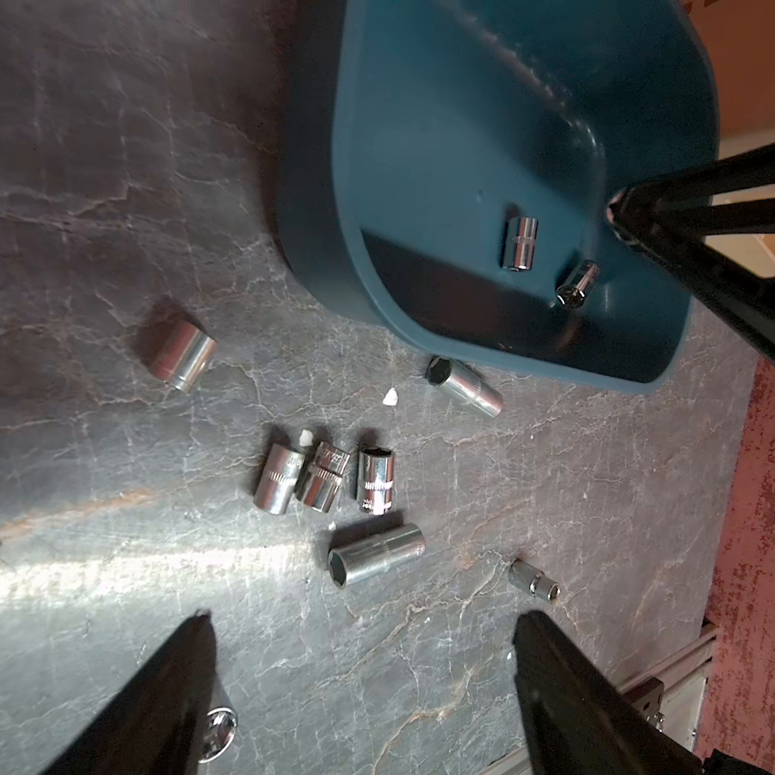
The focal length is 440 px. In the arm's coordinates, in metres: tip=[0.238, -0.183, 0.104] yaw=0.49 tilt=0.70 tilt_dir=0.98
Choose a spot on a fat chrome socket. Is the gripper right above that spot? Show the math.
Fat chrome socket: pixel (376, 461)
Spot straight below the gripper: (219, 492)
Gap right in the picture ≈ 0.066 m
Gap up in the picture ≈ 0.002 m
Picture right, in the arm's axes = (cos(yaw), sin(yaw)) = (cos(0.49), sin(0.49)) = (0.882, 0.471)
Picture up, in the arm's axes = (-sin(yaw), cos(yaw)) = (-0.471, 0.882)
Move = gap right * picture right + gap up * picture up = 0.066 * (0.882, 0.471) + 0.002 * (-0.471, 0.882) = (0.057, 0.033) m
Target = tip + move = (0.238, -0.183) + (0.057, 0.033) = (0.295, -0.150) m
Length of the move = sqrt(0.057^2 + 0.033^2) = 0.066 m
Lined up (within 0.02 m)? 0.066 >= 0.02, so no
